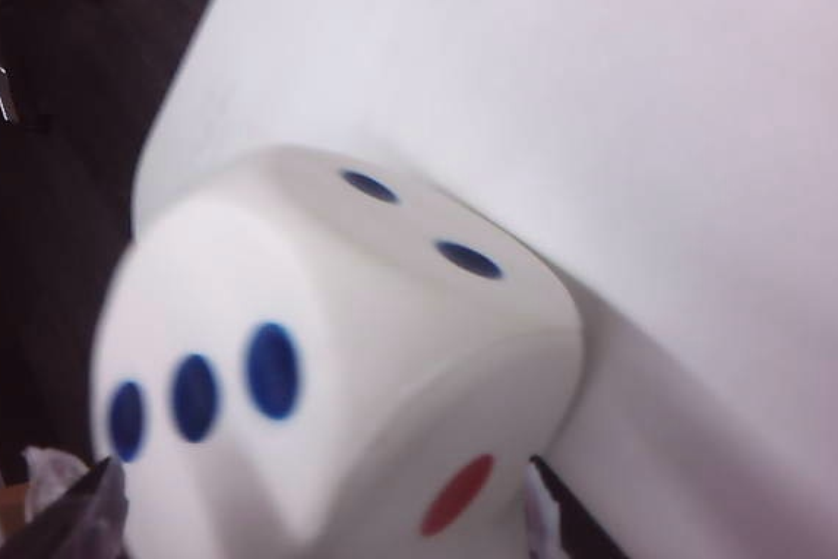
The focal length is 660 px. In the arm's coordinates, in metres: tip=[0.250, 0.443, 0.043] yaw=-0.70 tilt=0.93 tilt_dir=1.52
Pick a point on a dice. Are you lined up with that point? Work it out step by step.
Dice: at (338, 360)
Spot straight below the gripper: (340, 460)
Error right in the image ≈ -0.002 m
Error up in the image ≈ 0.014 m
Image right, in the arm's axes = (cos(yaw), sin(yaw)) = (cos(-0.70), sin(-0.70)) = (0.765, -0.644)
Image up, in the arm's axes = (-sin(yaw), cos(yaw)) = (0.644, 0.765)
Move = error right × image right + error up × image up = -0.002 × (0.765, -0.644) + 0.014 × (0.644, 0.765) = (0.007, 0.012) m
New position = tip + move = (0.250, 0.443) + (0.007, 0.012) = (0.257, 0.455) m
Distance to move = √(0.007² + 0.012²) = 0.014 m
Lined up (within 0.02 m)? 0.014 < 0.02, so yes
